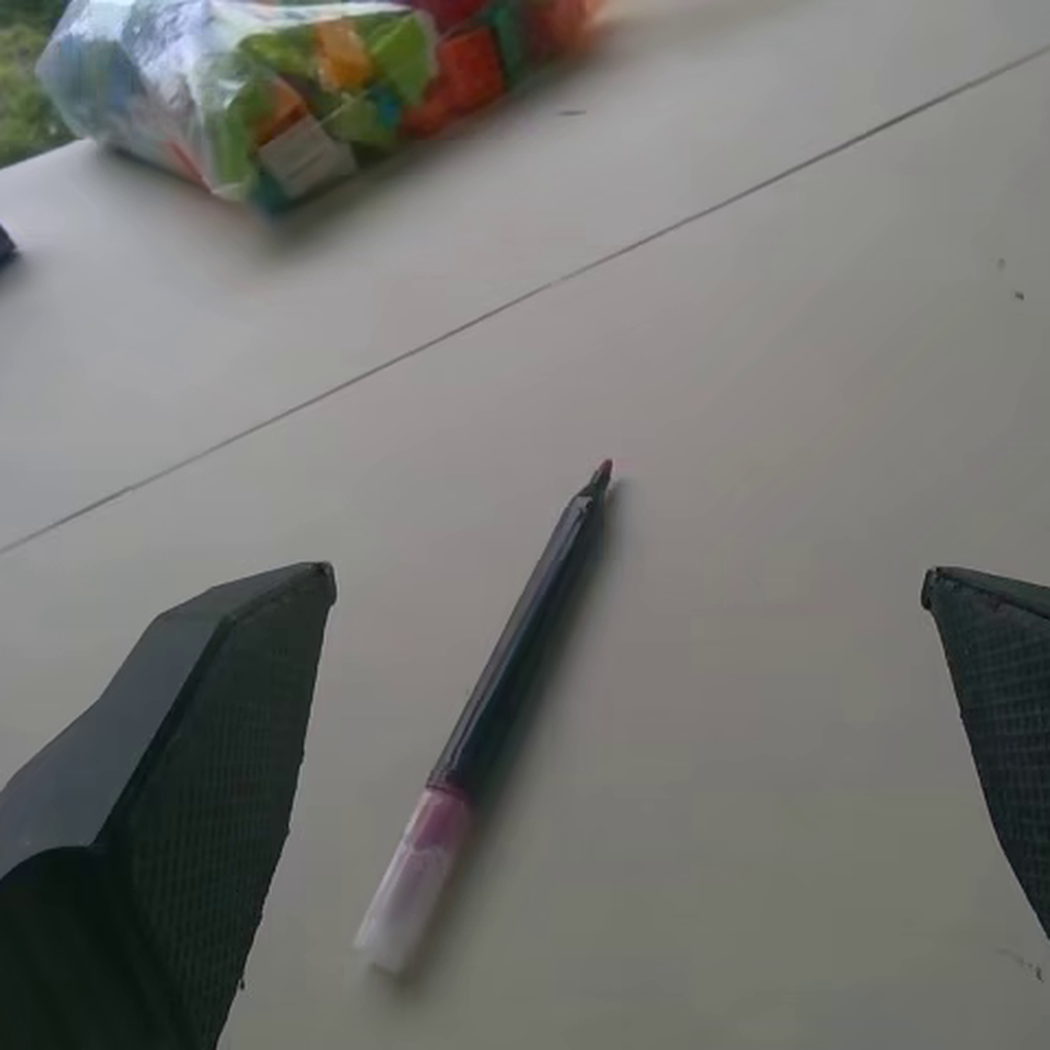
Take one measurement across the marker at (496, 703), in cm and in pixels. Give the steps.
Real size ≈ 13.7 cm
Edges: (375, 966), (608, 461)
Size in the image = √((608 - 375)² + (966 - 461)²) = 556 px
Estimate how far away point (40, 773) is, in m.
0.061
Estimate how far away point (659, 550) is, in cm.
22.9
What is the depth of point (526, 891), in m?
0.173
